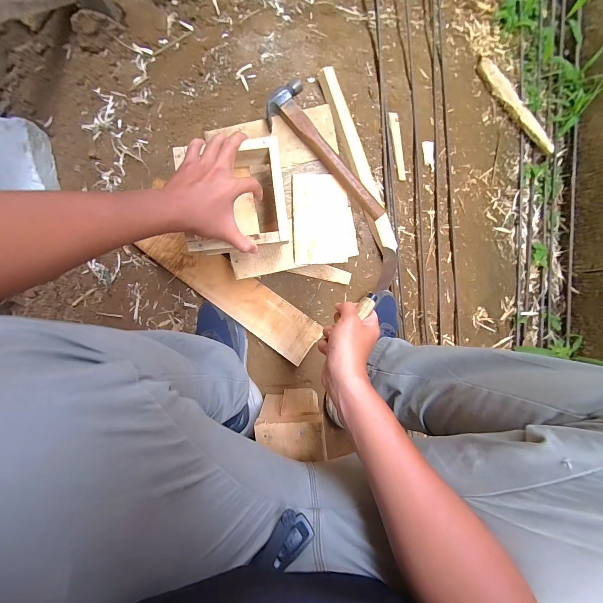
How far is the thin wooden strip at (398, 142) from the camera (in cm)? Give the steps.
Opposite edges: (392, 112), (402, 181)
True size ≈ 16.6 cm
Size in pixels = √((402 − 392)² + (181 − 112)²) = 70 px
Focal length ≈ 280 px
Depth = focal length × true size / size in pixels = 280 × 16.6 / 70 = 66.4 cm
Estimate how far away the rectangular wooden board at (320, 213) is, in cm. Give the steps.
Opposite edges: (324, 173), (324, 264)
True size ≈ 16.3 cm
Size in pixels = 264 − 173 = 91 px
Depth = focal length × true size / size in pixels = 280 × 16.3 / 91 = 50.2 cm
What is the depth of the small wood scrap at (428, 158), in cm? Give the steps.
Opposite edges: (431, 141), (432, 171)
True size ≈ 7.4 cm
Size in pixels = √((432 − 431)² + (171 − 141)²) = 30 px
Depth = focal length × true size / size in pixels = 280 × 7.4 / 30 = 69.1 cm
